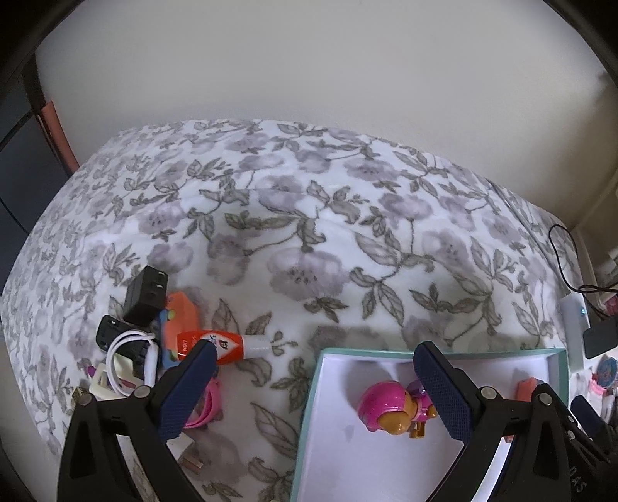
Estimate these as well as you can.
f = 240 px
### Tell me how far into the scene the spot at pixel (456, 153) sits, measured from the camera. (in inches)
Roughly 12.5 inches.

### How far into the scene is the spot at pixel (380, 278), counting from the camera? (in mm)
Roughly 220 millimeters.

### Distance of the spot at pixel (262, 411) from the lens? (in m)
Roughly 0.163 meters.

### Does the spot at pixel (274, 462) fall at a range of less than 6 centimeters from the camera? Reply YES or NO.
NO.

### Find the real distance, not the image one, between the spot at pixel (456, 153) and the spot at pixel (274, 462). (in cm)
Roughly 48.5 centimeters.

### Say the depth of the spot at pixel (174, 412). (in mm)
Roughly 62 millimeters.

